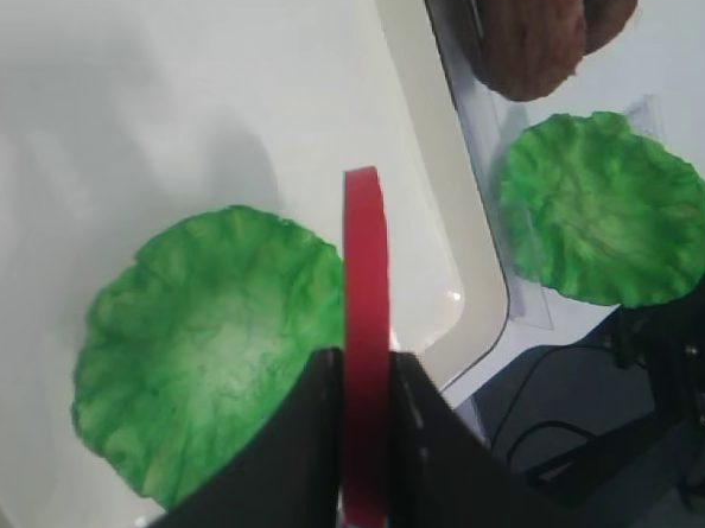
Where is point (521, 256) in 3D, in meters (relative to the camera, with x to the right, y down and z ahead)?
(0.093, -0.004, 0.318)

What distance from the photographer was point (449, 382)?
294mm

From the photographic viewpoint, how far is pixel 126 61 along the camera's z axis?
0.710 ft

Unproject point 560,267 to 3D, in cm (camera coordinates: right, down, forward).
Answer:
(12.1, 0.2, 33.6)

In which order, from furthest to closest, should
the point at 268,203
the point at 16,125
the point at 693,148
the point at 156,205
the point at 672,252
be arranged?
the point at 693,148
the point at 672,252
the point at 268,203
the point at 156,205
the point at 16,125

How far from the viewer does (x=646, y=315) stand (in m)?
0.449

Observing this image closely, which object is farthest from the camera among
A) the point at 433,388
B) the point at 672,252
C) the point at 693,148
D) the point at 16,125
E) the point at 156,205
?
the point at 693,148

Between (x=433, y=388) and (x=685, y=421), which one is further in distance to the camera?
(x=685, y=421)

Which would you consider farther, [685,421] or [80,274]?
[685,421]

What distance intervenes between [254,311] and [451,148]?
125mm

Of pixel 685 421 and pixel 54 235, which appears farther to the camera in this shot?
pixel 685 421

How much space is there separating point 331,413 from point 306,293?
0.151 m

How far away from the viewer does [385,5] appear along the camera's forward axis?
265mm

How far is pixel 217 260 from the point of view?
0.730 ft

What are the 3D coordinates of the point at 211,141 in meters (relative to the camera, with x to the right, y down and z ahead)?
(-0.057, -0.050, 0.237)

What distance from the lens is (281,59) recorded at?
24.7 centimetres

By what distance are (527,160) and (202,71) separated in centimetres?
17.8

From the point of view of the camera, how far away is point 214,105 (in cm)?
23.5

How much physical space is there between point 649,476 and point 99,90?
466mm

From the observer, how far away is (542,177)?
31.5 cm

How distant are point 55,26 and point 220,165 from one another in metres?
0.075

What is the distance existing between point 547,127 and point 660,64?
0.153m

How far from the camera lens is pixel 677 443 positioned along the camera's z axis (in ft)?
1.509
